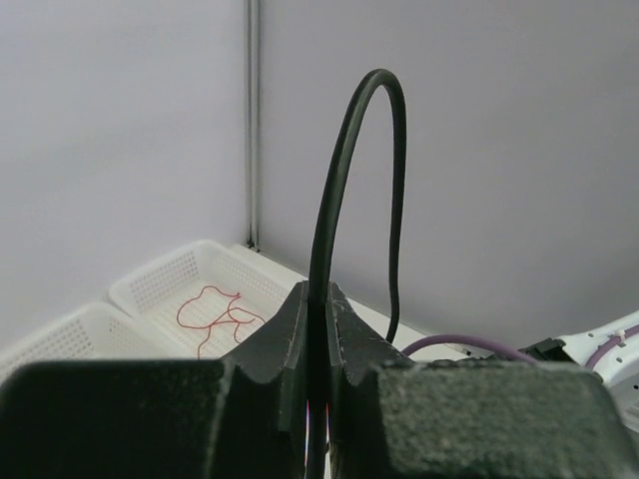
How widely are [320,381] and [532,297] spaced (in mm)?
805

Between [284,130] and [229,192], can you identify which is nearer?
[284,130]

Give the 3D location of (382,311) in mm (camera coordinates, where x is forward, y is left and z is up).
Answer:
(1014, -158, -171)

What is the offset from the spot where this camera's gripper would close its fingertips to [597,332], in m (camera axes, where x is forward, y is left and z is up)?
(0.281, -0.308, -0.080)

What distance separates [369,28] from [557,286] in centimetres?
60.6

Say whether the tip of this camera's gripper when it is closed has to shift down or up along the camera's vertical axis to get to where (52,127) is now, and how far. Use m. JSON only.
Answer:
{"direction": "up", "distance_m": 0.193}

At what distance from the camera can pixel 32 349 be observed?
66.6 centimetres

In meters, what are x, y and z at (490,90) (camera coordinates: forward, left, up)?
(0.657, -0.285, 0.263)

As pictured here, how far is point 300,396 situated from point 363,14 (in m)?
0.776

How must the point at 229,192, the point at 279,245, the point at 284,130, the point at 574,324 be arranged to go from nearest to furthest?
the point at 574,324 < the point at 284,130 < the point at 229,192 < the point at 279,245

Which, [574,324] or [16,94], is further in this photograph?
[574,324]

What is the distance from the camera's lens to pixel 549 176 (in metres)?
0.670

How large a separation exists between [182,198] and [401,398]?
89.4cm

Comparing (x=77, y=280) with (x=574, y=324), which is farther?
(x=574, y=324)

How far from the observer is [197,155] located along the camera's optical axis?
851mm

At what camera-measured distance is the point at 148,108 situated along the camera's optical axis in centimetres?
70.0

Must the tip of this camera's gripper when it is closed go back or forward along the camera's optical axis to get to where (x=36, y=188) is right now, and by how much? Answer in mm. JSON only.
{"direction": "forward", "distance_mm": 438}

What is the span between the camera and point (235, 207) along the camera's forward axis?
3.414 feet

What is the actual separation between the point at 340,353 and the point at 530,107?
2.286ft

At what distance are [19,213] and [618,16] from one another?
901 mm

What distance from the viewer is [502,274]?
80.4cm

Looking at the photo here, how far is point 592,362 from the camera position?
1.320 ft

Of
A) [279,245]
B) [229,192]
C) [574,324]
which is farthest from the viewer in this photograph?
[279,245]

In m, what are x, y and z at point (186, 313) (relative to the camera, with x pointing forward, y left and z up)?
(0.867, 0.301, -0.151)

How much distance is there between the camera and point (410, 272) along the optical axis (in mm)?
925

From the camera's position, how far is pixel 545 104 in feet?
2.048

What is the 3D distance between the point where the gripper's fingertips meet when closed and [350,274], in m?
0.886
